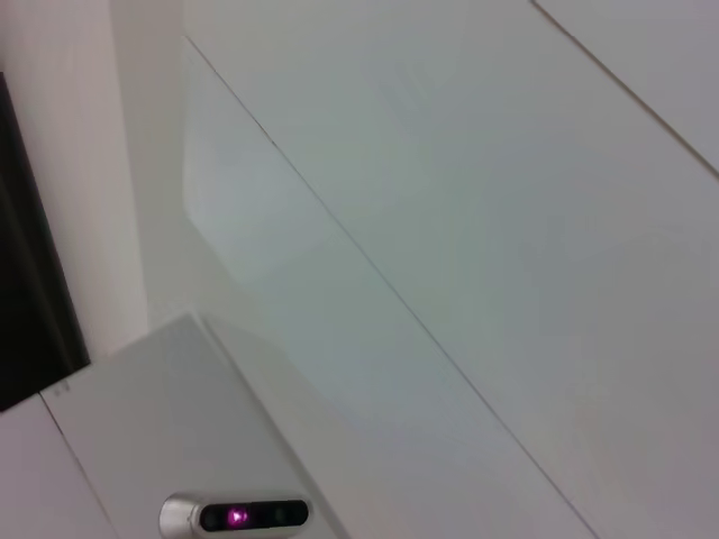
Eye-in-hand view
Which is farther out, the surface at [52, 376] or the surface at [156, 387]?
the surface at [52, 376]
How much larger is the depth of the surface at [264, 254] than that of the surface at [585, 101] (centimeters)?
approx. 44.7 cm
How far is it from the surface at [98, 458] over to the surface at [314, 432] (centimeters)?
approx. 41.1 cm
I want to know how far the surface at [631, 272] is from the surface at [156, 387]. I need it in centimeters.
approx. 95.3 cm
Next, the distance between the surface at [52, 376] and the surface at [264, 254]. I need it in centimeters.
approx. 188.7 cm
For the surface at [631, 272] and the surface at [314, 432], whose distance to the camera is larger?
the surface at [314, 432]
Looking at this photo, what's the depth of the surface at [98, 458] (centimeters)?
approx. 116.5 cm
